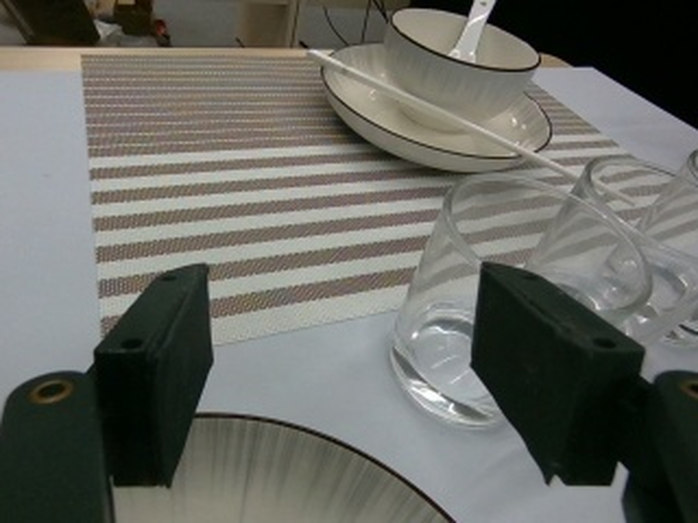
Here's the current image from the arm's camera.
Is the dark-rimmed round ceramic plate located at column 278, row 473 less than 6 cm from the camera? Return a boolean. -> False
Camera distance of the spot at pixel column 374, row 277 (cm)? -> 26.0
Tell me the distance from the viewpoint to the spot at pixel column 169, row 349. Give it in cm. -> 7.1
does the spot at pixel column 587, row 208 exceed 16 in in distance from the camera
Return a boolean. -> False
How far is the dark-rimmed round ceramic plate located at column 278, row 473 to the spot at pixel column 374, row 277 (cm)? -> 13.3
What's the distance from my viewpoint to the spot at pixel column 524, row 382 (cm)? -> 8.9
